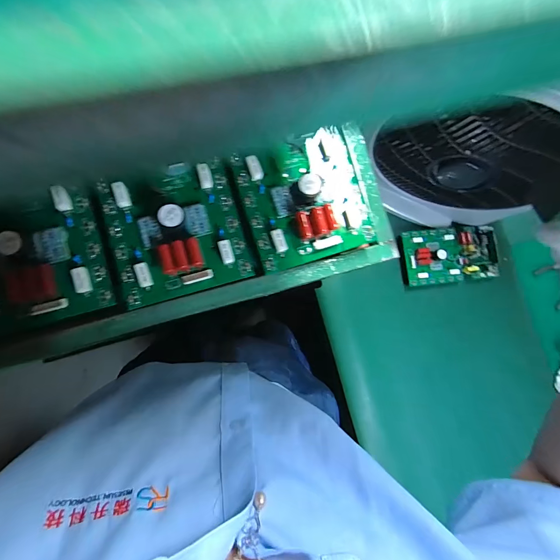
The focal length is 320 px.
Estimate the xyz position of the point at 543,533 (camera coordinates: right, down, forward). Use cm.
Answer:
(20.8, 20.1, 26.9)

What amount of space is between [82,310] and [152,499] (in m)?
0.174

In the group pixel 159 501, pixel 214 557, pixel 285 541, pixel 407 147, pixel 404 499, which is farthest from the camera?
pixel 407 147

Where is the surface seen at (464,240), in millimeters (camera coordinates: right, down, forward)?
(415, -90, 765)

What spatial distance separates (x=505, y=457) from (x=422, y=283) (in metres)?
0.377

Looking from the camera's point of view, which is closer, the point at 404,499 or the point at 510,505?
the point at 404,499

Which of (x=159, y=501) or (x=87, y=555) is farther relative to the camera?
(x=159, y=501)

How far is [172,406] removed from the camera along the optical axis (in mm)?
297

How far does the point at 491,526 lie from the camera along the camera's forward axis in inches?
11.15

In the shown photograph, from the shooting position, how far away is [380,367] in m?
0.793

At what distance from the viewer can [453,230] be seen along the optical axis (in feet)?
2.534

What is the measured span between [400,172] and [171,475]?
25.31 inches

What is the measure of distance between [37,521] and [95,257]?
206mm

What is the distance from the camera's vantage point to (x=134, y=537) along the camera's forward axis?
20.3 cm

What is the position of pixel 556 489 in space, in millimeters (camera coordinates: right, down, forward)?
(245, 186, 303)

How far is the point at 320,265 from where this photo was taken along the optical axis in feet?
1.178

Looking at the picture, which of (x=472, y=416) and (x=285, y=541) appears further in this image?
(x=472, y=416)

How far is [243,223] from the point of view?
33.1 cm

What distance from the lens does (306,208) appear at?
33.5 cm

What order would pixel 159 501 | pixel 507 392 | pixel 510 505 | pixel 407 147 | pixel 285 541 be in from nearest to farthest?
pixel 285 541
pixel 159 501
pixel 510 505
pixel 407 147
pixel 507 392

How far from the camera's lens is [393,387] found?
2.604ft

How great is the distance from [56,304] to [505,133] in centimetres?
61.0

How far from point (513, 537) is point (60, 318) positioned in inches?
16.80
